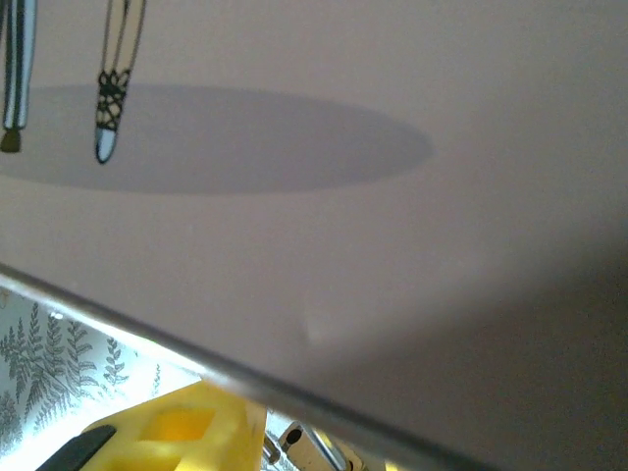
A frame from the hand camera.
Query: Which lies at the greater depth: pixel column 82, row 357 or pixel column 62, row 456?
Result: Pixel column 82, row 357.
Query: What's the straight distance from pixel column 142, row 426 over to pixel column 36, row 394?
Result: 196 mm.
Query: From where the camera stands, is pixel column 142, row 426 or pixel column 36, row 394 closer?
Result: Pixel column 142, row 426.
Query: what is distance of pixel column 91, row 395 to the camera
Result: 183 mm.
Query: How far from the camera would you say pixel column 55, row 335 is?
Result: 200 mm.
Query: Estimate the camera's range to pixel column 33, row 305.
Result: 212 mm.
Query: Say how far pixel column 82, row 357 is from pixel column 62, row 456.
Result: 153 mm.
